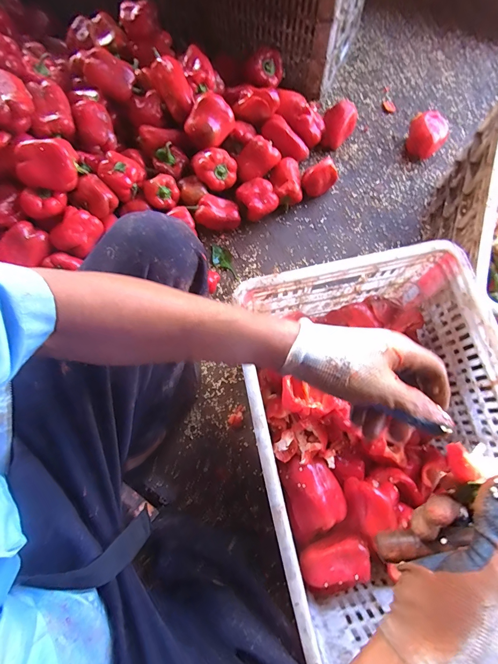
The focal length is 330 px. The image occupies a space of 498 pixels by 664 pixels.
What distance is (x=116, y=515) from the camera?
370 mm

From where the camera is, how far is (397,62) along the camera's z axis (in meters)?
1.00

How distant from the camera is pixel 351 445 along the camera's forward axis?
0.57 metres

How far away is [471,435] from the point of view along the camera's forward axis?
0.51m

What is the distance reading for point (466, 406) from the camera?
1.702ft

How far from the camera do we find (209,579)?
476 mm

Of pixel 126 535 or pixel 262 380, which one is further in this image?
pixel 262 380

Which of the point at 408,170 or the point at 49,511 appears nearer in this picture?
the point at 49,511

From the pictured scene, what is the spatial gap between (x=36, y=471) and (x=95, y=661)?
186 millimetres

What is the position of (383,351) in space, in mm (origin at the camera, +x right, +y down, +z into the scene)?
(111, 16, 274)

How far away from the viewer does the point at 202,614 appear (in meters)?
0.42

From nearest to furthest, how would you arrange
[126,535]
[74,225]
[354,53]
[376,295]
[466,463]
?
1. [126,535]
2. [466,463]
3. [376,295]
4. [74,225]
5. [354,53]

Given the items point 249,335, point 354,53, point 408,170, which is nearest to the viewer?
point 249,335

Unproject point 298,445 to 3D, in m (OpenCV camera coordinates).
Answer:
(0.081, 0.187, 0.549)

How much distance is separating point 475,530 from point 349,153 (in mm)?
880

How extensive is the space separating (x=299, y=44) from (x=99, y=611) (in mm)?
1219

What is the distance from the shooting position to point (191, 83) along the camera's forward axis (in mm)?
841

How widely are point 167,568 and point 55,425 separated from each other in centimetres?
30.9

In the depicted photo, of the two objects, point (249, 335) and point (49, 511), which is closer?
point (249, 335)

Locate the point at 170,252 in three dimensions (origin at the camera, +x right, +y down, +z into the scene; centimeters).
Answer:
(-8.5, -8.6, 35.9)

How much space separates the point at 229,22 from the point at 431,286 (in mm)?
977

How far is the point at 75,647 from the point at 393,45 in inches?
59.35

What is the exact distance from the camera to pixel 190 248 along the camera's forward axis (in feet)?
1.20
